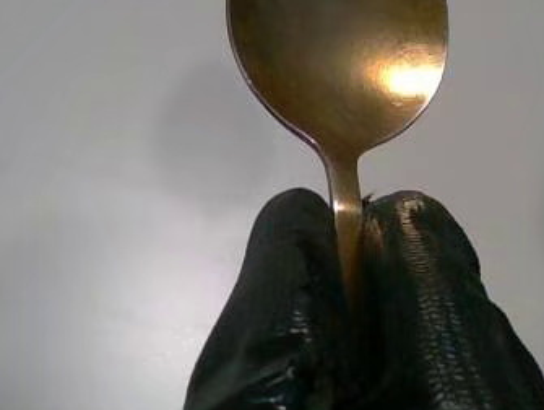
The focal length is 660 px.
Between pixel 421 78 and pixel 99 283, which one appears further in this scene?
pixel 99 283

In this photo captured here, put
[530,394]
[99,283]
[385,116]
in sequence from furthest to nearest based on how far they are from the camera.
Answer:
[99,283] > [385,116] > [530,394]

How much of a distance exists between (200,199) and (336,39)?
4.47 inches

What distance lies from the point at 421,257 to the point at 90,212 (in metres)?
0.160

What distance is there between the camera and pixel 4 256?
209 millimetres

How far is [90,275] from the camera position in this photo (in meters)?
0.206

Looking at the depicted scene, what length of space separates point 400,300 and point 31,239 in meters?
0.166

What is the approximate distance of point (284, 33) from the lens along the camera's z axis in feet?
0.382

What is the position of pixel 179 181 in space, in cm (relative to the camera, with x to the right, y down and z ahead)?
(-3.1, -0.8, 22.5)

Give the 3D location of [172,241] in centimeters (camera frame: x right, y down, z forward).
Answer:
(-3.1, 1.1, 21.3)

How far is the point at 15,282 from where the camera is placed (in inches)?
8.03

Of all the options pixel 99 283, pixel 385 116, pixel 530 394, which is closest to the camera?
pixel 530 394

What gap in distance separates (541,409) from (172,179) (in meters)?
0.174

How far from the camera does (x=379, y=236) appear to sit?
0.282 feet

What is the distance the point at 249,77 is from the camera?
115 mm

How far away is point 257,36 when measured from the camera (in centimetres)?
11.7

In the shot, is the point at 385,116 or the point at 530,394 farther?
the point at 385,116

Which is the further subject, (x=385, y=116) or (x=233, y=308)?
(x=385, y=116)

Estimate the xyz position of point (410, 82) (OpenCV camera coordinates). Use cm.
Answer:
(2.5, -2.3, 11.9)

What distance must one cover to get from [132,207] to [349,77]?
0.122 metres

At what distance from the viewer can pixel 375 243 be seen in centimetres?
8.5

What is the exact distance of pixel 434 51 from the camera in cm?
12.0

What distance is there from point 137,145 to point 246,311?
0.172 meters
